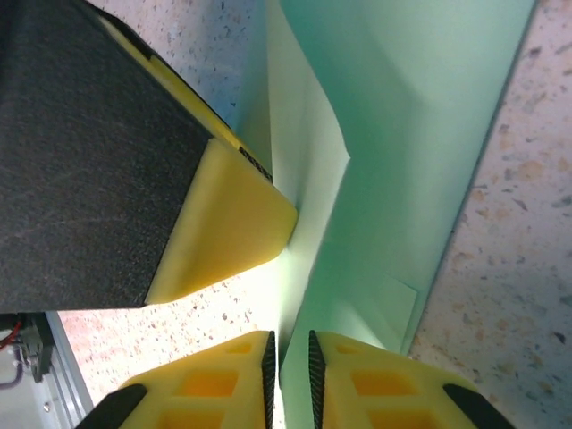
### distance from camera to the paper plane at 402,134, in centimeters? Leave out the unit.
9.5

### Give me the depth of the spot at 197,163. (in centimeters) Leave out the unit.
6.2

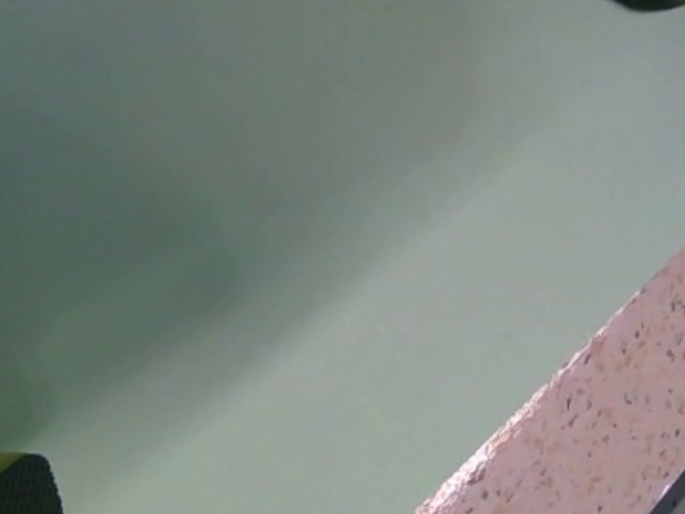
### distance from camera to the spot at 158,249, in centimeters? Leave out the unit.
11.3

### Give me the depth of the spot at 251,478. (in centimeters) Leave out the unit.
12.9

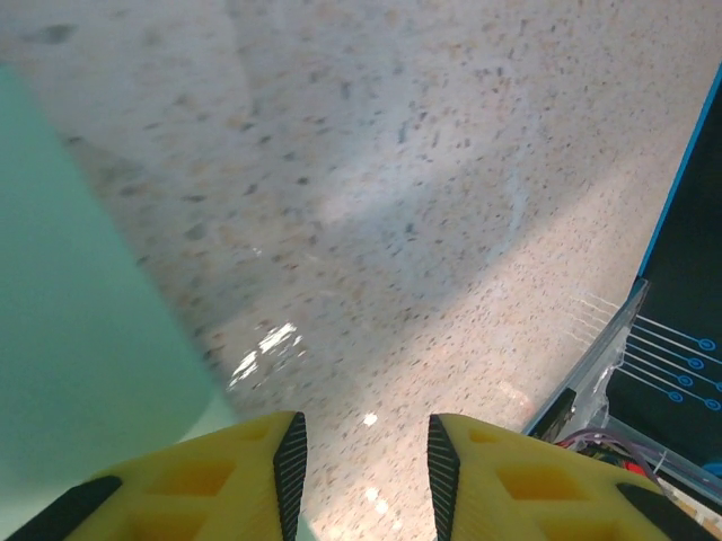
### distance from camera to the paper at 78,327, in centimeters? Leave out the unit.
8.0

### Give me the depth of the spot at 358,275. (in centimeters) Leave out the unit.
13.3

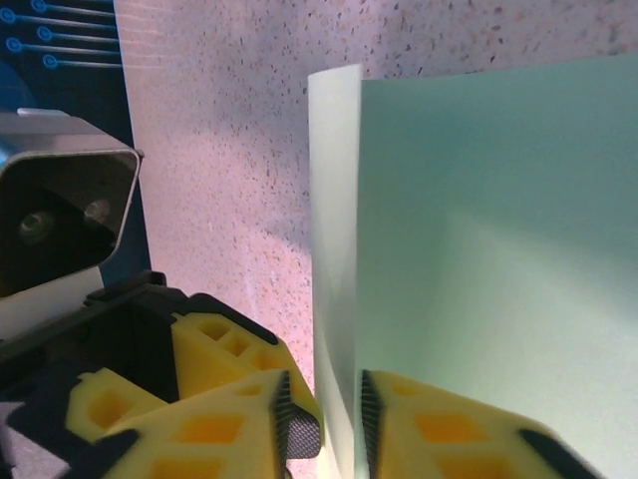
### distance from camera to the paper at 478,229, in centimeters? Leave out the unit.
12.5

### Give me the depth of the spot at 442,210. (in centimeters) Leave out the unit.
13.4

